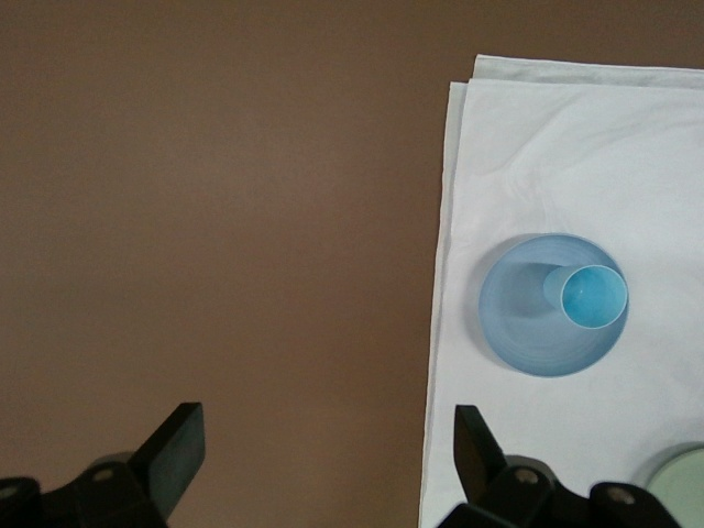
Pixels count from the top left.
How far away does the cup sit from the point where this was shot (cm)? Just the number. 54.1
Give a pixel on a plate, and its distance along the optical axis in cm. (515, 322), 59.2 cm
